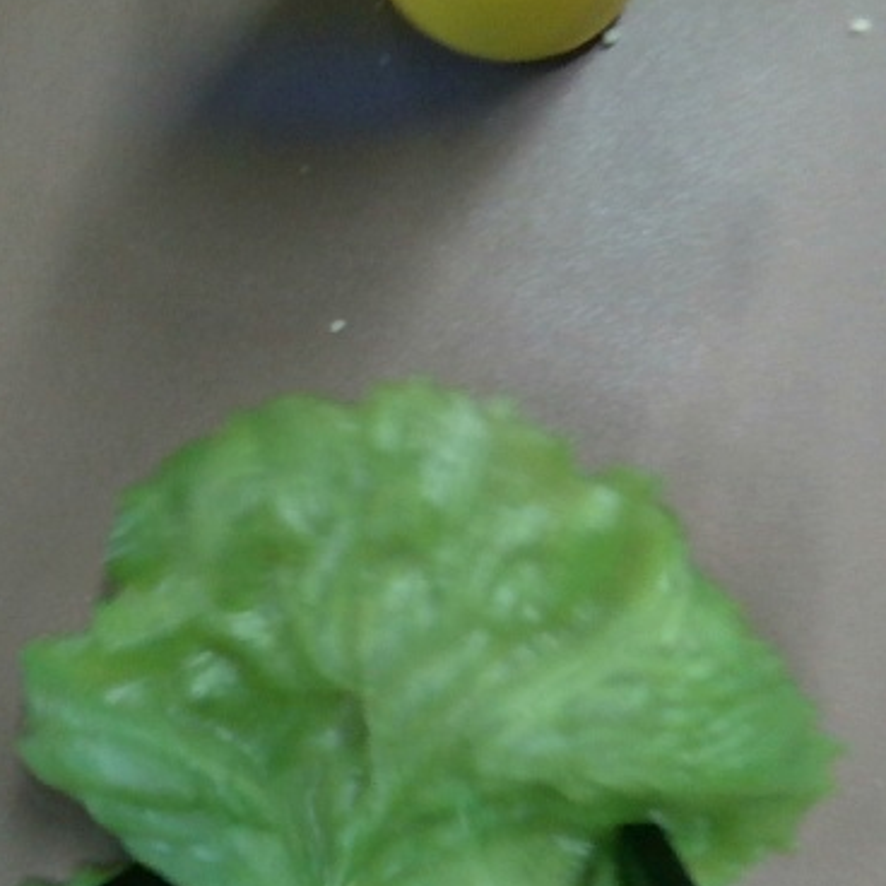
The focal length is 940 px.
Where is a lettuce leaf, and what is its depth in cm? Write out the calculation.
Position in the image: (403, 653)
Edges: (25, 737), (824, 737)
Span in pixels = 824 − 25 = 799 px
Real span ≈ 11.3 cm
Depth = focal length × real span / span in pixels = 940 × 11.3 / 799 = 13.3 cm
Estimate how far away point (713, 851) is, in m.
0.14
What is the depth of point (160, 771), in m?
0.12
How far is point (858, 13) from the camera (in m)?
0.16
